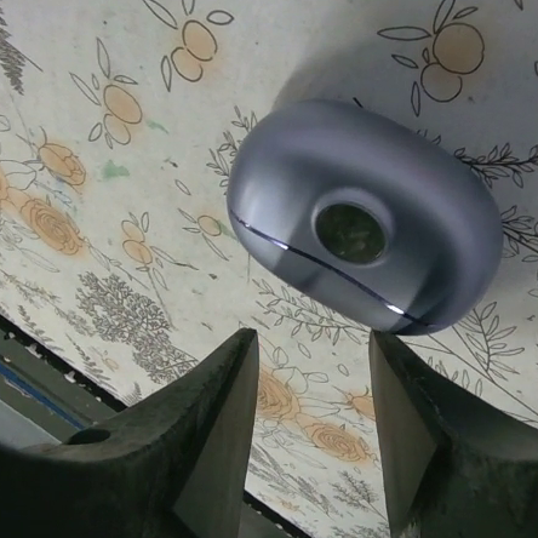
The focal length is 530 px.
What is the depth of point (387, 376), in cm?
11.5
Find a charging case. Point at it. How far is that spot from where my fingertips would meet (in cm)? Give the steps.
Where the fingertips would meet: at (313, 338), depth ~ 14.9 cm
Charging case: at (366, 216), depth ~ 10.3 cm
Forward = object depth - fingertip depth = 10.3 - 14.9 = -4.6 cm
Right of the fingertips ~ 1.1 cm
Down from the fingertips ~ -3.0 cm
Distance = sqrt(forward**2 + right**2 + down**2) = sqrt((-4.6)**2 + 1.1**2 + (-3.0)**2) = 5.6 cm
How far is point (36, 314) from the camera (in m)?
0.268
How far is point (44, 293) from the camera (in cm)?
24.9
